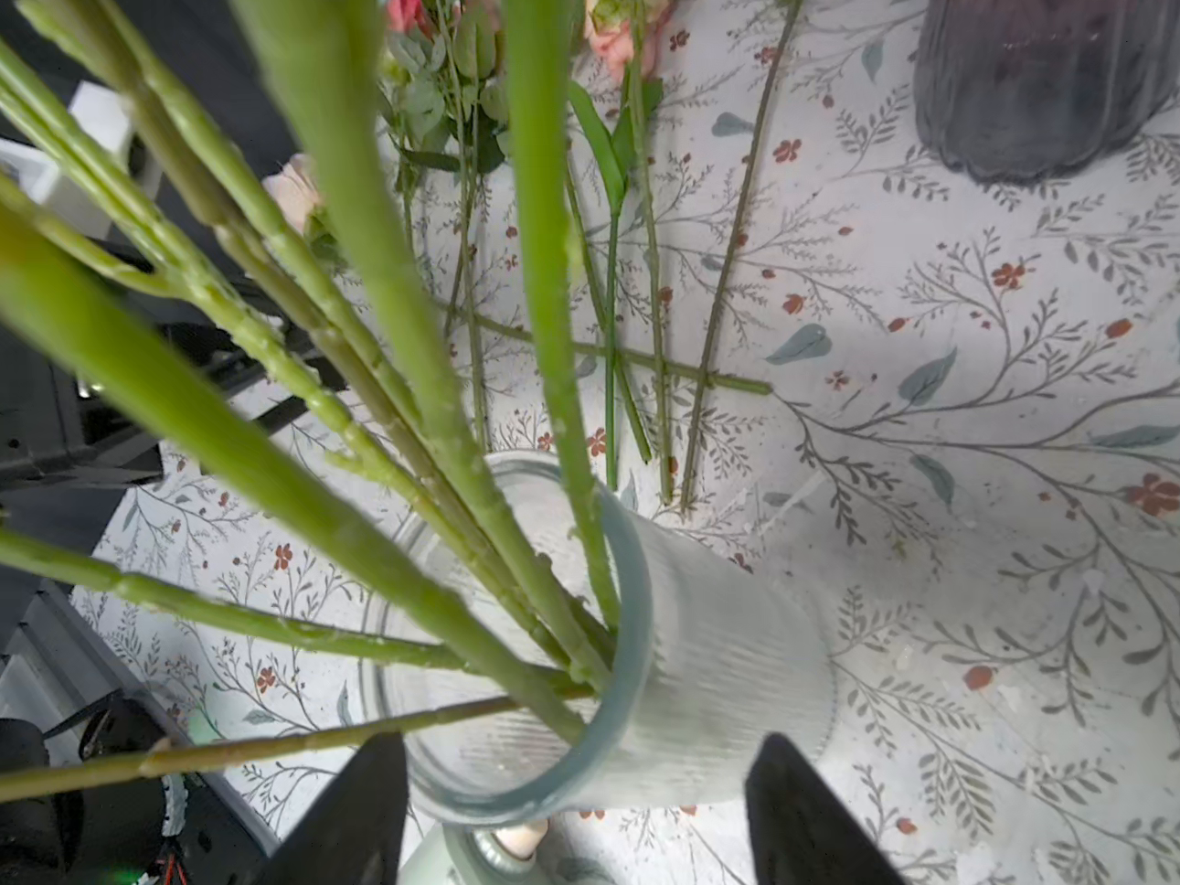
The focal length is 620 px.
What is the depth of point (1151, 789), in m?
0.209
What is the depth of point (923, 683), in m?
0.248
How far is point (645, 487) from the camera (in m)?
0.335
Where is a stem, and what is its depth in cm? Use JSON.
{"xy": [638, 26], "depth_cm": 42.1}
